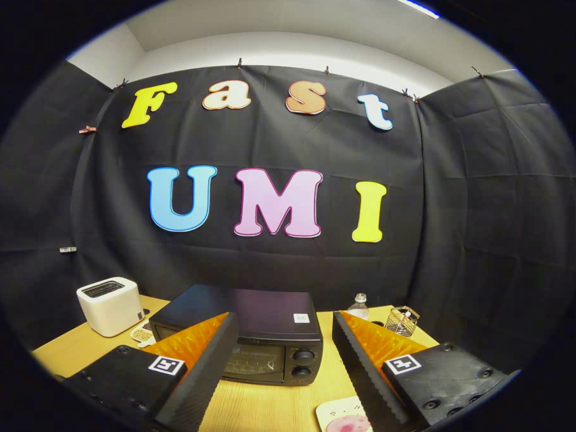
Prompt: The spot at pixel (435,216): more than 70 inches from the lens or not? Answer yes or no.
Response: no

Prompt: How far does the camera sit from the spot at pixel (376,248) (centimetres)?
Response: Roughly 91.4 centimetres from the viewpoint.

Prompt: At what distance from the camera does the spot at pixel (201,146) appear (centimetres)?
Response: Around 83.1 centimetres.

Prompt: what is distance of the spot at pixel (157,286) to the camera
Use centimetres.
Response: Roughly 77.5 centimetres from the viewpoint.

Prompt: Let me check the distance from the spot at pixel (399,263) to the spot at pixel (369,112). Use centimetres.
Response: Somewhere around 93.4 centimetres.

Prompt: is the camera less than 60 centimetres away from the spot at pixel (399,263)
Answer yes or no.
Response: no

